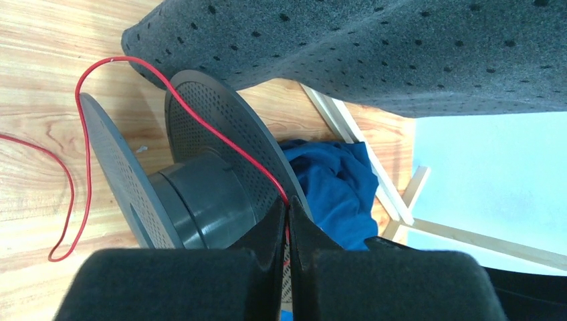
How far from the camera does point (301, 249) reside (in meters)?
0.079

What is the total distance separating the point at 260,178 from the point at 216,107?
51 mm

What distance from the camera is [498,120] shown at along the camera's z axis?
0.529m

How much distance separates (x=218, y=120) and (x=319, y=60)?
0.337ft

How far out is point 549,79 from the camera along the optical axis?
136 mm

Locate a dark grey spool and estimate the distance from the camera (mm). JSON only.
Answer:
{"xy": [200, 197], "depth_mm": 176}

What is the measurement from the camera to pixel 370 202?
1.303 ft

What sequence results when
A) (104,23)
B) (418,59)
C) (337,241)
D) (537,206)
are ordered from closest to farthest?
(418,59)
(104,23)
(337,241)
(537,206)

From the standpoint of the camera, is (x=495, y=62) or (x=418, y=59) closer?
(x=495, y=62)

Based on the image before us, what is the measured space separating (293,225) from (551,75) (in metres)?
0.137

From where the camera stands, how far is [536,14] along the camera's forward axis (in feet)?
0.332

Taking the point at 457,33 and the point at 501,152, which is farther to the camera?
the point at 501,152

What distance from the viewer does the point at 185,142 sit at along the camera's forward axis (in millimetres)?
233

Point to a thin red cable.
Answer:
(88,161)

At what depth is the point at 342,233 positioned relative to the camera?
0.395m

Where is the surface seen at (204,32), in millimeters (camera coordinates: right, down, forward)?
(-43, -66, 145)

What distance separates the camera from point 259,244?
8.3 cm

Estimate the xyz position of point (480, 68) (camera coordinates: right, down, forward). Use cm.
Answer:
(9.5, -4.7, 14.1)

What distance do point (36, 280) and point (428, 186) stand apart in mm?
659
